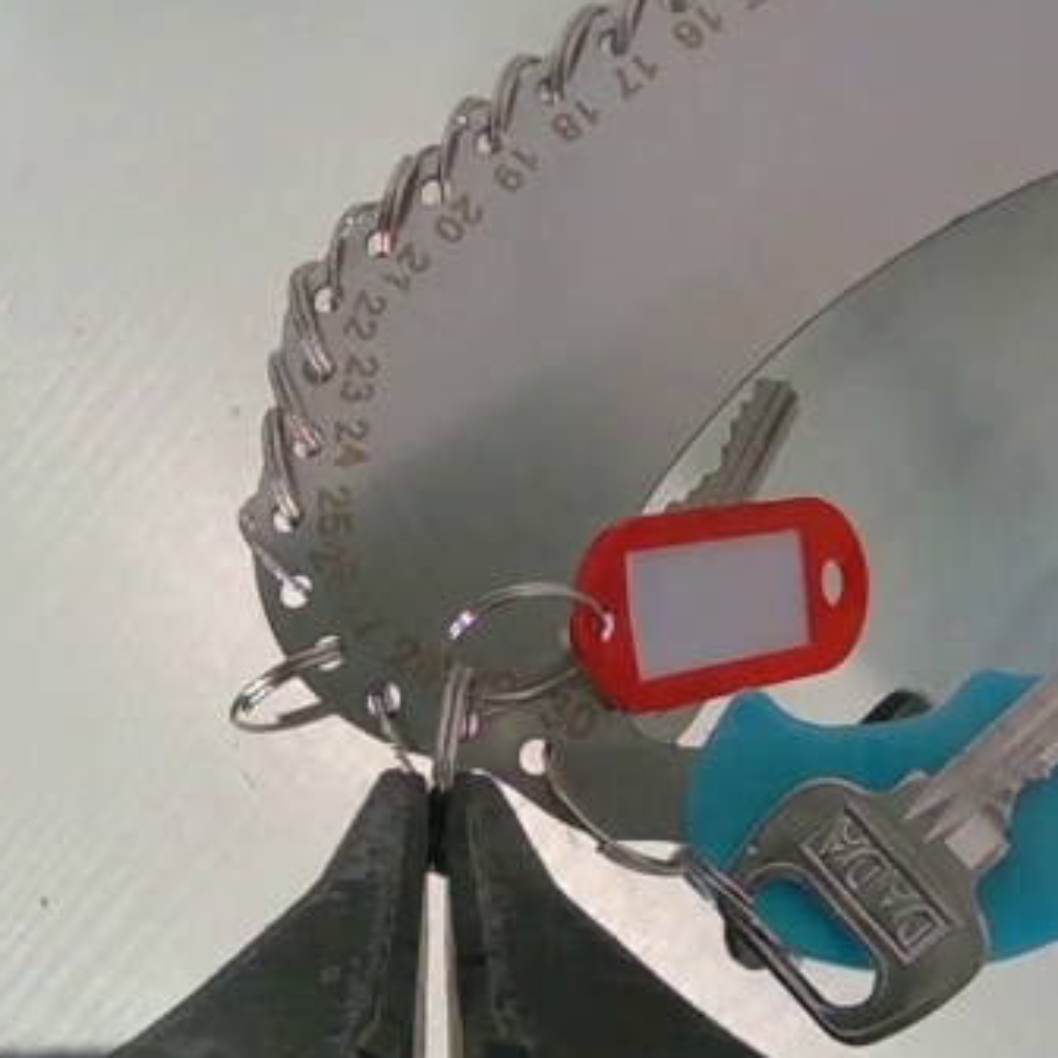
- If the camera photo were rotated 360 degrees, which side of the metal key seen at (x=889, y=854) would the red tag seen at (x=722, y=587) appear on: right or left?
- Left
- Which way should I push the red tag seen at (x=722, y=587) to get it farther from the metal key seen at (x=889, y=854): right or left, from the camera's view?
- Left
